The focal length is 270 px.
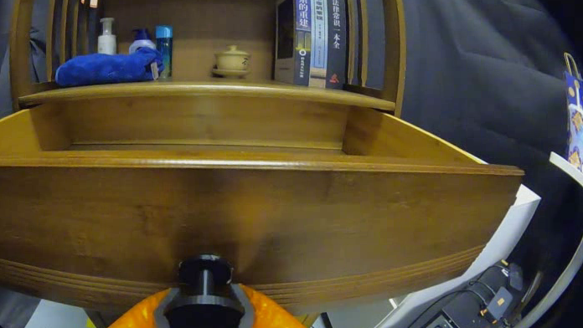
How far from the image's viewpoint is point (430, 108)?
129.8 centimetres

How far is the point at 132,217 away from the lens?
4.65 inches

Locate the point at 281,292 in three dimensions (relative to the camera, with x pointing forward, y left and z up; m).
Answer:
(0.166, 0.001, -0.097)

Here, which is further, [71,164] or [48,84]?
[48,84]

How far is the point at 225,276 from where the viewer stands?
0.137m

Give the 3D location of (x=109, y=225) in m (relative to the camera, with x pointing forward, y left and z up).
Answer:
(0.116, 0.093, -0.037)

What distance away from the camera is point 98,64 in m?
0.358

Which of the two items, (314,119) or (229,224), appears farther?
(314,119)

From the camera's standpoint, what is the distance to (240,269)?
0.492ft

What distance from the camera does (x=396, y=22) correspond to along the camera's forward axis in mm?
355

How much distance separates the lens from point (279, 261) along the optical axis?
0.154 m

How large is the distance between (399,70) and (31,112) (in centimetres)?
54.2

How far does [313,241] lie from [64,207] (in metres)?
0.141

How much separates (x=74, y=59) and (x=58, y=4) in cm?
15.4

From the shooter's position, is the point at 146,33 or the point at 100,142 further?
the point at 146,33

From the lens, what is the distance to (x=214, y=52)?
648 mm

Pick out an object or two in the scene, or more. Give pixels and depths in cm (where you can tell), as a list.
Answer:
- wooden drawer [199, 222]: 12.9 cm
- countertop [199, 91]
- dark round knob [206, 289]
- white board [493, 248]
- blue cloth [107, 69]: 36.5 cm
- small lidded cup [232, 61]: 58.6 cm

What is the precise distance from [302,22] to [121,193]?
0.521m
